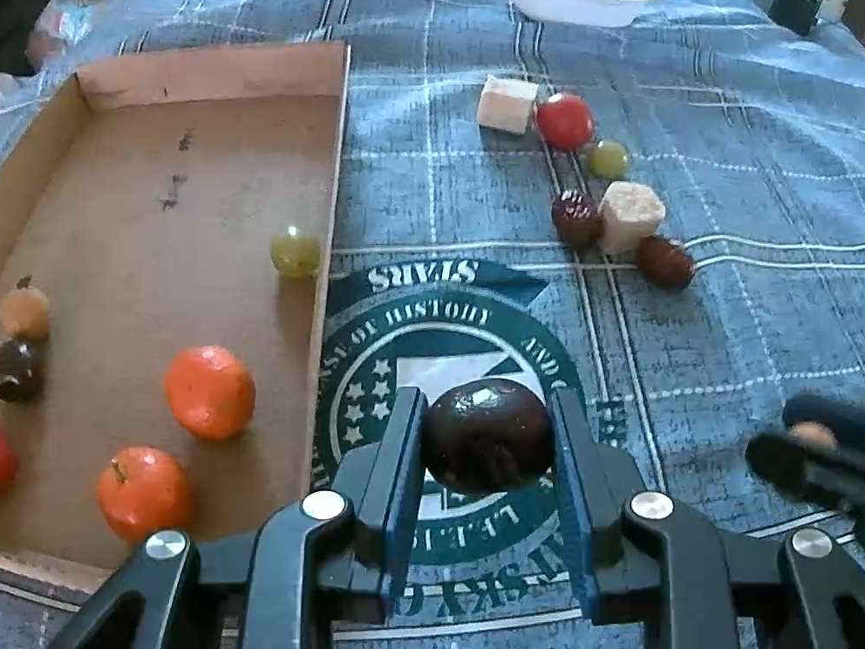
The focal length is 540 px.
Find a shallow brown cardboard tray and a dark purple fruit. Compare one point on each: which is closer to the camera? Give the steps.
Shallow brown cardboard tray: pixel (142, 200), depth ~ 24.3 cm
Dark purple fruit: pixel (486, 436), depth ~ 10.4 cm
Comparison: 10.4 < 24.3
Closer to the camera: dark purple fruit
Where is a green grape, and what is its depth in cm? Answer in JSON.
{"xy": [292, 247], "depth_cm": 21.8}
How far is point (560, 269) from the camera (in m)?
0.250
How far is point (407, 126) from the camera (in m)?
0.302
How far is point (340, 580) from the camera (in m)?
0.067
